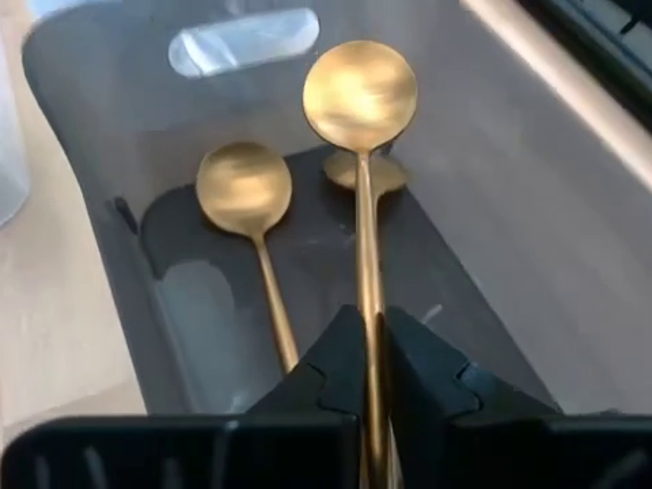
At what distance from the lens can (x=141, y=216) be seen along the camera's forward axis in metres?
0.196

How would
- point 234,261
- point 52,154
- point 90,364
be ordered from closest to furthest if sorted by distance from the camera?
point 90,364 < point 234,261 < point 52,154

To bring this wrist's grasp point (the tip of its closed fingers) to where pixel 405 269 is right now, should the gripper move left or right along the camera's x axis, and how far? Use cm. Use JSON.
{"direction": "right", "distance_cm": 2.0}

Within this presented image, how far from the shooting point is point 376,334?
0.323ft

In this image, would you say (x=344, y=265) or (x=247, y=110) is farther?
(x=247, y=110)

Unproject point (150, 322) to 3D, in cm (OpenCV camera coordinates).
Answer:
(-6.7, 3.0, 17.1)

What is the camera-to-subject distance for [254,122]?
0.230m

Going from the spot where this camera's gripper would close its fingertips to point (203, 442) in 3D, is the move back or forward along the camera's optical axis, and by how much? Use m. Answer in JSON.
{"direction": "back", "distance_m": 0.073}

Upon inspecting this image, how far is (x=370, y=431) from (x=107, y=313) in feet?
0.415

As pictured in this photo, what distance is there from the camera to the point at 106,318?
17.1 cm

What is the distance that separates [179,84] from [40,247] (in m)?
0.109

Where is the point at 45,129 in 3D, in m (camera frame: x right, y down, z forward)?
(-0.135, -0.055, 0.216)

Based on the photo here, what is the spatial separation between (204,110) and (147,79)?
37 mm

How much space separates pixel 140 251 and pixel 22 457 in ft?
0.524

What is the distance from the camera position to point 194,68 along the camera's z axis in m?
0.243

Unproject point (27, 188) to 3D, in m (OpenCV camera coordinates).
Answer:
(-0.131, -0.025, 0.197)

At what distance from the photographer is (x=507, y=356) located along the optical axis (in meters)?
0.173

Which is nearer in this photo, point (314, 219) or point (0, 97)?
point (314, 219)

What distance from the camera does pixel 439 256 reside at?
0.195 metres

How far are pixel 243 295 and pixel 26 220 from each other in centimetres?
9.8

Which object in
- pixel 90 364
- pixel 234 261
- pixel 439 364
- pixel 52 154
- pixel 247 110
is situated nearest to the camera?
pixel 439 364

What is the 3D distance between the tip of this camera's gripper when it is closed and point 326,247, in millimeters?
88

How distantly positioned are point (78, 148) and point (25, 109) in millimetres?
39

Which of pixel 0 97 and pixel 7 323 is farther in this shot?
pixel 0 97

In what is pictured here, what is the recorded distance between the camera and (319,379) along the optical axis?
0.223ft

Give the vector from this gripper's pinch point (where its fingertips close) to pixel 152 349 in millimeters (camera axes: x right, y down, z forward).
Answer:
(-78, 20, 56)

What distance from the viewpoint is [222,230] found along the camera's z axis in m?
0.193
